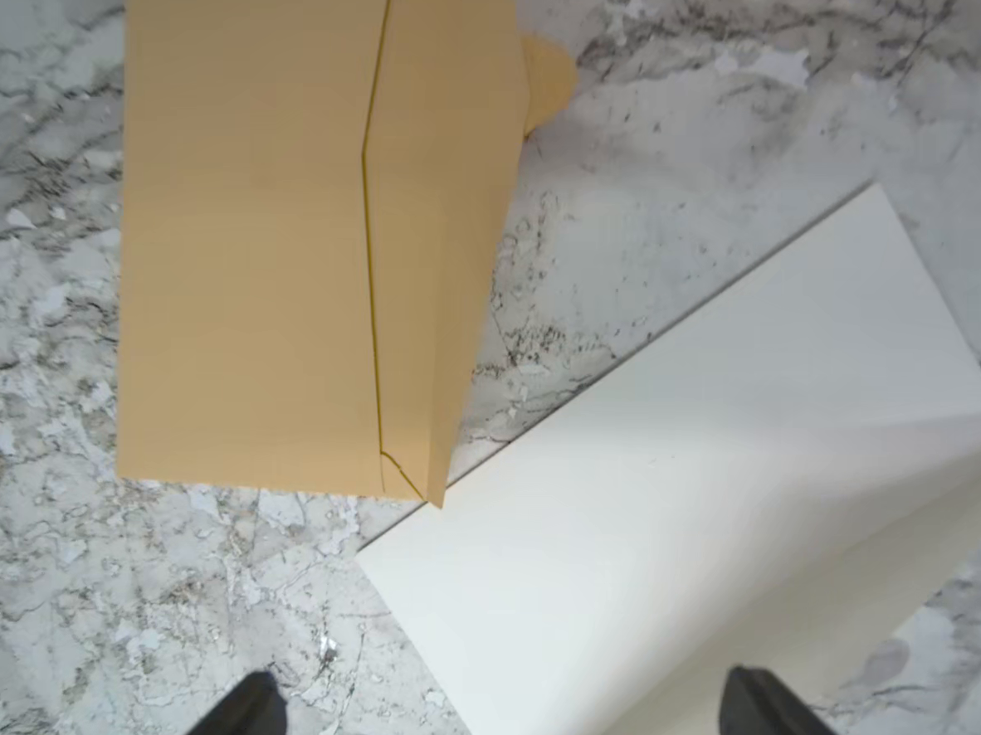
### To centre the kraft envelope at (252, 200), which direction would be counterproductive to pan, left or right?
right

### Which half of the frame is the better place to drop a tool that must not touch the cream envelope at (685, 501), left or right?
left

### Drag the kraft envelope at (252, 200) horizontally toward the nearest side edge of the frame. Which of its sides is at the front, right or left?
left

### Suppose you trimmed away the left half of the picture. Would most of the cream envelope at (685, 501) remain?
yes

